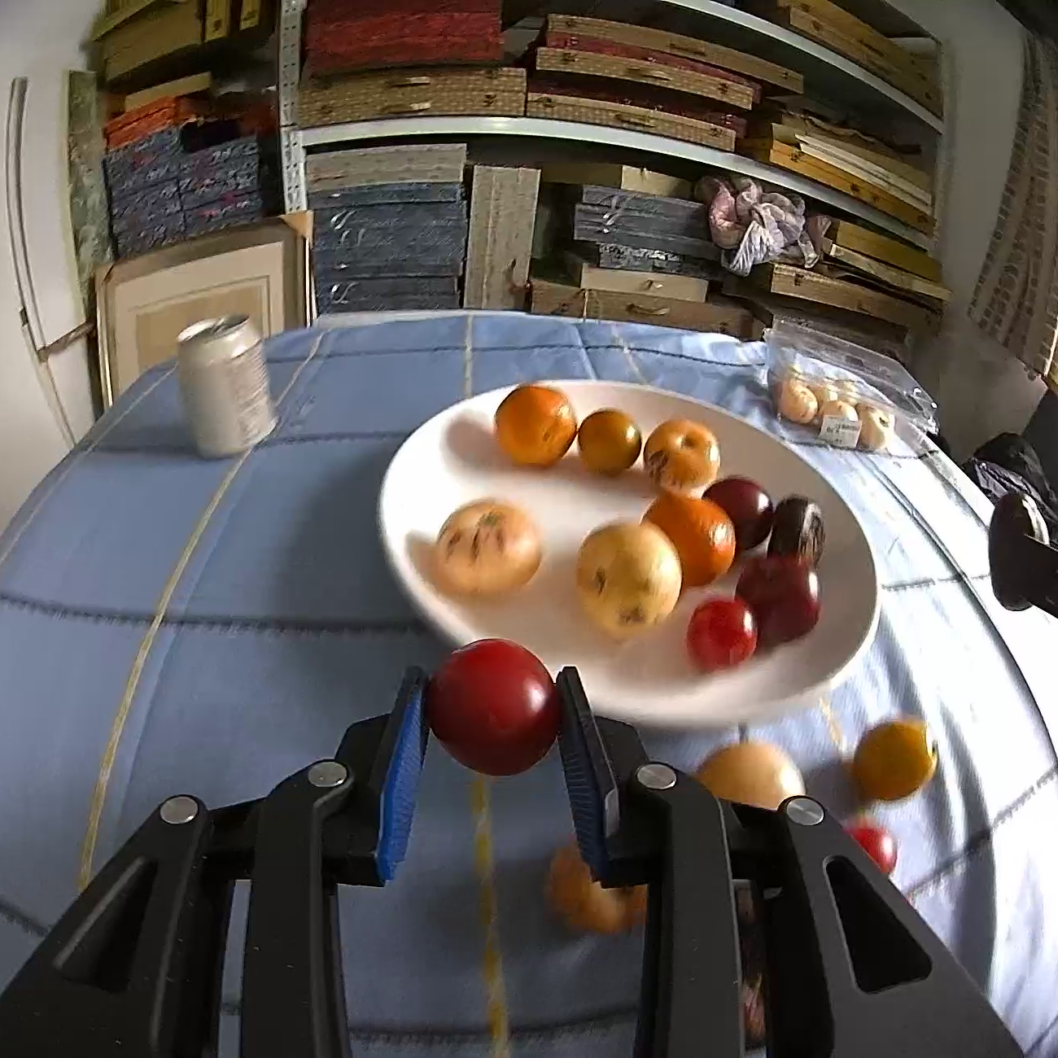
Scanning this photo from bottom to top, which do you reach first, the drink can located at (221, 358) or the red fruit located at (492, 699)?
the red fruit
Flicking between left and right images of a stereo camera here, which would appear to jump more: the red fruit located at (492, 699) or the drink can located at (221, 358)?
the red fruit
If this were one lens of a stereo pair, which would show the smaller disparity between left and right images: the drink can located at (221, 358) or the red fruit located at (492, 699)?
the drink can
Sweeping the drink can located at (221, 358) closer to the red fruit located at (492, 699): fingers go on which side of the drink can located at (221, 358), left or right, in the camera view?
left
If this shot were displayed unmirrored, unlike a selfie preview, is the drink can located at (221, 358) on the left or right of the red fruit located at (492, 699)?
left
